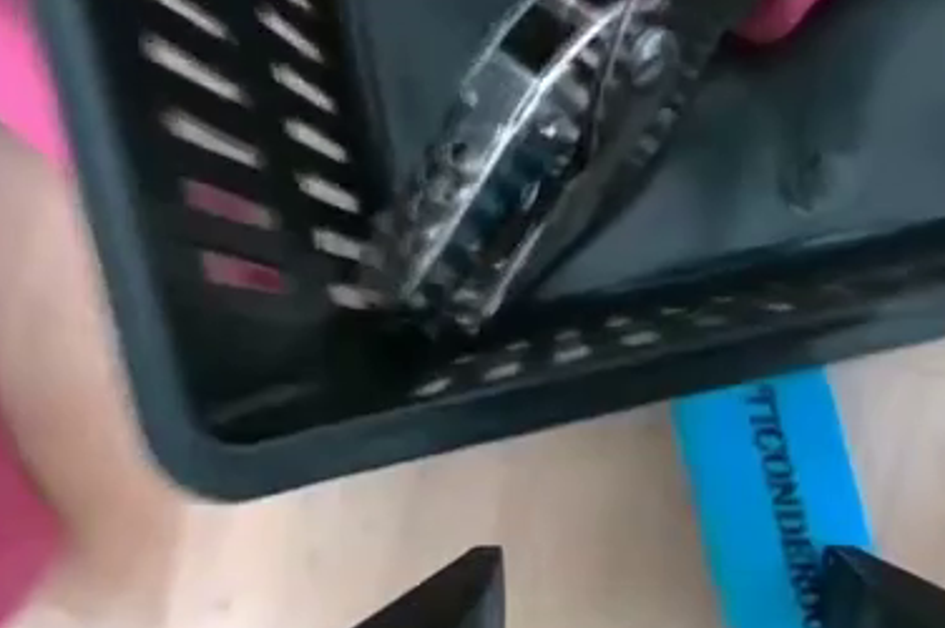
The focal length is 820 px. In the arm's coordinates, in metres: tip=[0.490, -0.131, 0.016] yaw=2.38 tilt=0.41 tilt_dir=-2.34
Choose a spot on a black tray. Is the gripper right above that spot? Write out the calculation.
Black tray: pixel (606, 259)
Spot straight below the gripper: (661, 568)
Offset right in the picture ≈ -0.007 m
Offset up in the picture ≈ 0.044 m
Picture right, in the arm's axes = (cos(yaw), sin(yaw)) = (cos(2.38), sin(2.38)) = (-0.724, 0.690)
Picture up, in the arm's axes = (-sin(yaw), cos(yaw)) = (-0.690, -0.724)
Move = offset right × picture right + offset up × picture up = -0.007 × (-0.724, 0.690) + 0.044 × (-0.690, -0.724) = (-0.025, -0.037) m
New position = tip + move = (0.490, -0.131) + (-0.025, -0.037) = (0.465, -0.168) m
Length of the move = √((-0.025)² + (-0.037)²) = 0.045 m
Lined up (within 0.02 m)? 0.045 ≥ 0.02, so no
